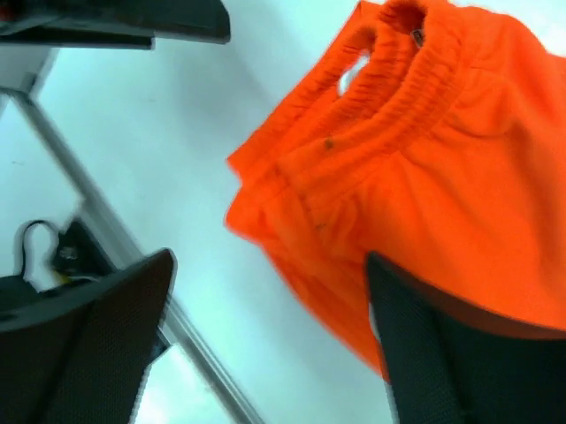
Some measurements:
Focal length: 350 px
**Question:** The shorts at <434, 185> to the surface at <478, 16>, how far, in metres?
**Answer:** 0.108 m.

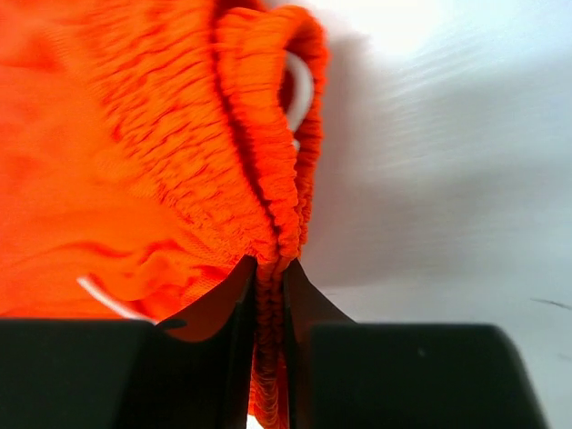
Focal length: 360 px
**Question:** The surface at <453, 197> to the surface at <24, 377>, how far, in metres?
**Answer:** 0.177 m.

